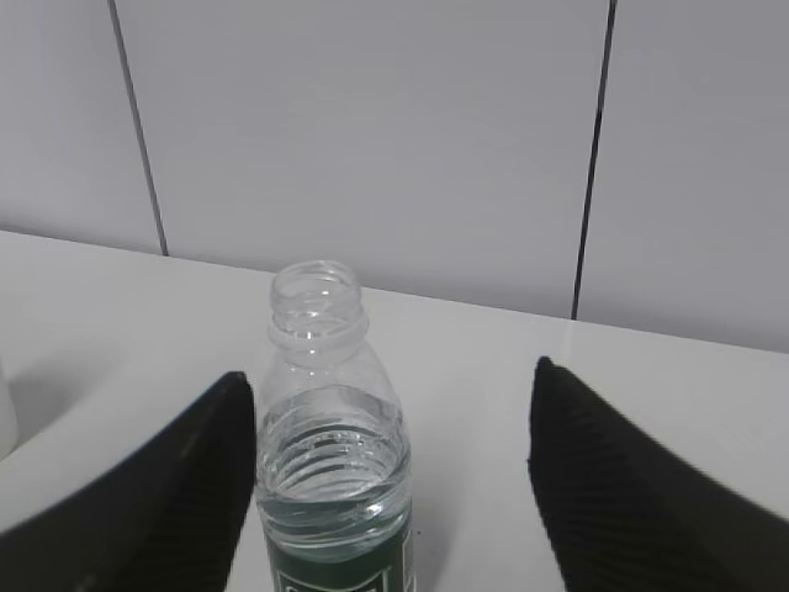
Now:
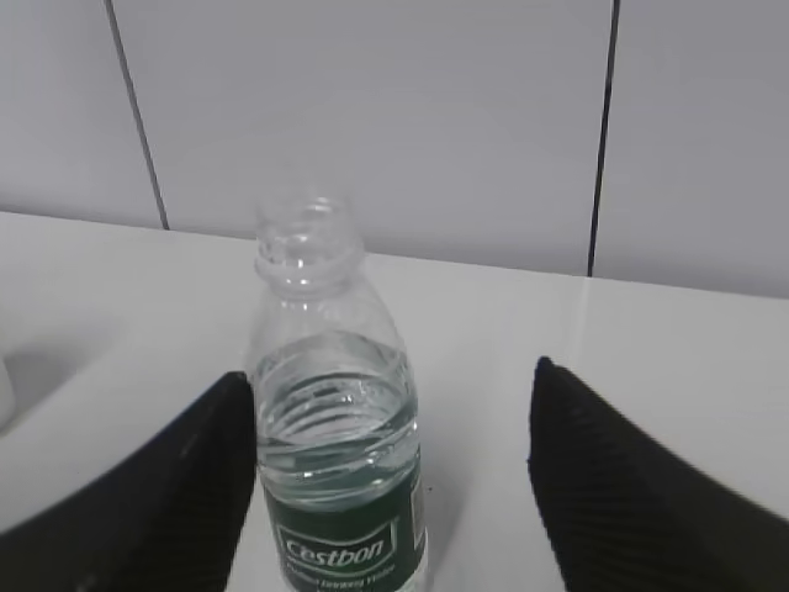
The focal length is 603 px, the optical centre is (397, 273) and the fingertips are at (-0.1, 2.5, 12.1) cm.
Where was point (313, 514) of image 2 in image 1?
[311, 563]
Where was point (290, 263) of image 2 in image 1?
[301, 334]
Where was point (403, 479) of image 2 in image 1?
[396, 530]
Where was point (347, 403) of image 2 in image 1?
[344, 454]
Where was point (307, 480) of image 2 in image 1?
[306, 527]
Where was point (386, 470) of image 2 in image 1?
[380, 519]
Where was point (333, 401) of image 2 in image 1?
[331, 451]
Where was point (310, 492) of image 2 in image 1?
[308, 539]
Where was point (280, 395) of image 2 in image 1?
[283, 445]
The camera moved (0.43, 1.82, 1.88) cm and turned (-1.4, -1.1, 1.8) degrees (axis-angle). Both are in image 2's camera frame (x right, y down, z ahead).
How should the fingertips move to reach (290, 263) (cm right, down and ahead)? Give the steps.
Same point in image 1: (301, 334)
Lens distortion: small
Corrected for the turn = (301, 334) rotated by (1.4, 1.1, -1.8) degrees = (315, 322)
Parallax in y = 322 - 263 = 59 px
Pixels from centre = 322 - 273 = 49 px
Depth = (focal length * move down - pixels from centre * move ahead) / parallax = (603 * 1.82 - 49 * 1.88) / 59 = (1097.46 - 92.12) / 59 = 1005.34 / 59 = 17.0 cm
Right of the camera = (x - centre x) * depth / focal length = (290 - 397) * 17.0 / 603 = -3.0 cm
Down from the camera = (y - centre y) * depth / focal length = (263 - 273) * 17.0 / 603 = -0.3 cm
Offset = (right, down, depth) - fingertips = (-3.0, -0.3, 17.0) - (-0.1, 2.5, 12.1) = (-2.9, -2.8, 4.9) cm
Between the fingers? no
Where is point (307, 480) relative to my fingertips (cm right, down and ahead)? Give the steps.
Same point in image 1: (306, 527)
Lens distortion: small
Corrected for the turn = (306, 527) rotated by (1.4, 1.1, -1.8) degrees = (326, 512)
Parallax in y = 512 - 480 = 32 px
Pixels from centre = 512 - 273 = 239 px
Depth = (focal length * move down - pixels from centre * move ahead) / parallax = (603 * 1.82 - 239 * 1.88) / 32 = (1097.46 - 449.32) / 32 = 648.14 / 32 = 20.3 cm
Right of the camera = (x - centre x) * depth / focal length = (307 - 397) * 20.3 / 603 = -3.0 cm
Down from the camera = (y - centre y) * depth / focal length = (480 - 273) * 20.3 / 603 = 7.0 cm
Offset = (right, down, depth) - fingertips = (-3.0, 7.0, 20.3) - (-0.1, 2.5, 12.1) = (-2.9, 4.5, 8.2) cm
Between the fingers? no
